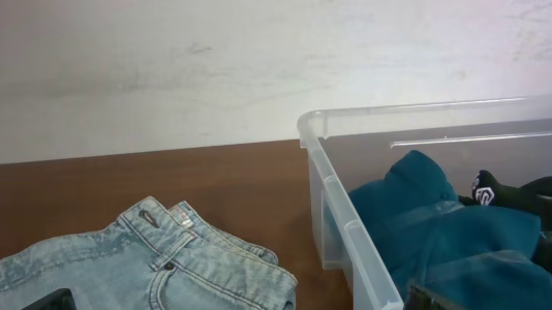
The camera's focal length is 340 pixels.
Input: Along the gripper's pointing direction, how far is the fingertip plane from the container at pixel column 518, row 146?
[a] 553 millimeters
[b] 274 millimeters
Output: b
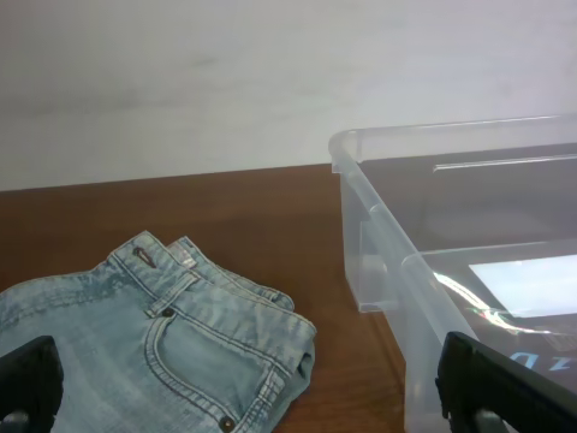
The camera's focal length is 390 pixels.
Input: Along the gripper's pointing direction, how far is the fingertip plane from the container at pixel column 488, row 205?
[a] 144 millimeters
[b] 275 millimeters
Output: b
